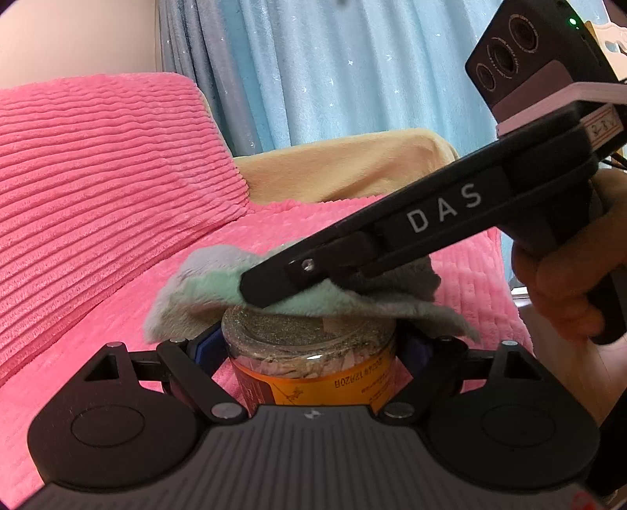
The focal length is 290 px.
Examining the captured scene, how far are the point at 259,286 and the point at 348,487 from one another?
0.082m

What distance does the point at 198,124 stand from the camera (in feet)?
2.086

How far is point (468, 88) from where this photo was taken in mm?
619

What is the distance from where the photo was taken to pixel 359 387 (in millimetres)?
101

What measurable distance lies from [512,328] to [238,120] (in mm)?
827

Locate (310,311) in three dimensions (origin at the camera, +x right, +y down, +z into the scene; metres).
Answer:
(-0.001, 0.021, 0.109)

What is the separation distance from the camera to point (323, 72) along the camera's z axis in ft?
2.200

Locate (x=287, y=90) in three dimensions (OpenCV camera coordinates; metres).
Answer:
(-0.070, -0.450, 0.705)

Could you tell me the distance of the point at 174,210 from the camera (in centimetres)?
54.4

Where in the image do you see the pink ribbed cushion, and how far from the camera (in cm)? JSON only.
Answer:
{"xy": [98, 196], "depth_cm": 38.6}

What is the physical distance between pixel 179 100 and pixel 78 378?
28.04 inches

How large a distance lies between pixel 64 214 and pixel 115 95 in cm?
27.4

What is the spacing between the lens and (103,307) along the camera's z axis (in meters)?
0.369

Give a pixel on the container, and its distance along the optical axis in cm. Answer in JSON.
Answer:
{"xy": [312, 363], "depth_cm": 9.5}

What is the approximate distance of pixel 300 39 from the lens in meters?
0.639

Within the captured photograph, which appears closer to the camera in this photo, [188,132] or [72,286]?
[72,286]

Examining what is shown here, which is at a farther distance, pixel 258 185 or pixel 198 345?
pixel 258 185

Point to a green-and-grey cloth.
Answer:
[313,300]

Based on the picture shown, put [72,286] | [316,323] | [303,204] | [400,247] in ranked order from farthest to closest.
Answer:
[303,204], [72,286], [316,323], [400,247]

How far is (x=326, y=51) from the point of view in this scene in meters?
0.649
